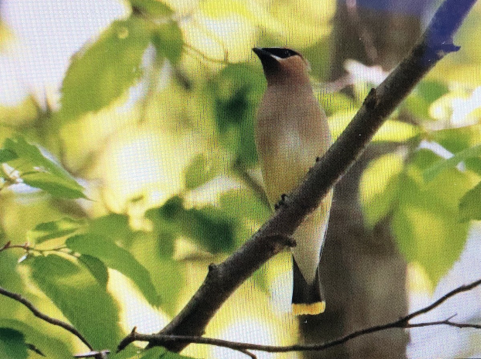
width of the cedar waxwing ... 4.0 centimetres.
the green leaf at (430, 216) distance from viewpoint ... 42.8 centimetres.
sensor-to-cedar waxwing distance ... 45.8 centimetres.
length of the cedar waxwing ... 15.4 centimetres.
